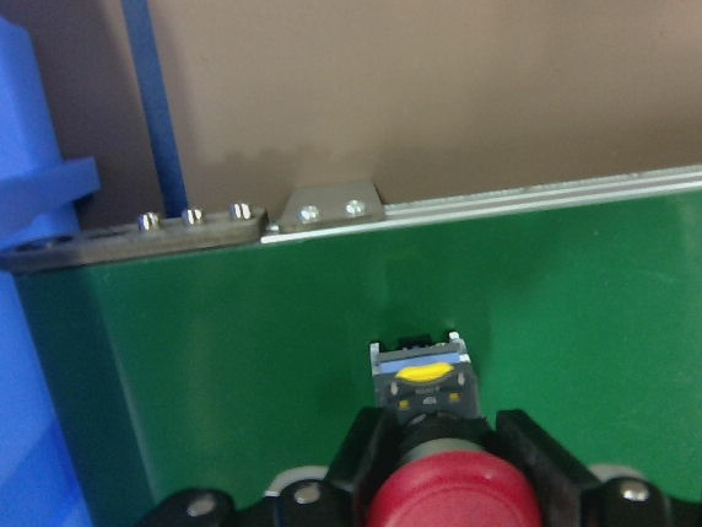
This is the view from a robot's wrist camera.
the red button @ 454,489 less than 9.6 centimetres from the end effector fingertips yes
left/right distance from the fingertips to the yellow button @ 421,374 left: 0.5 centimetres
